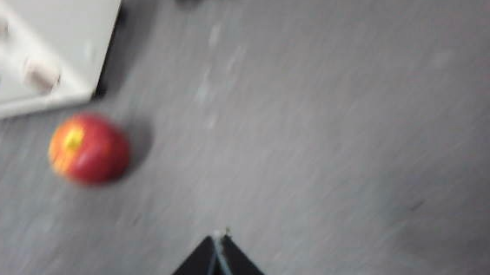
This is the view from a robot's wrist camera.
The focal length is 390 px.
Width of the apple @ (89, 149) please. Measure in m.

0.08 metres

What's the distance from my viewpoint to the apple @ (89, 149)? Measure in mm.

375 millimetres

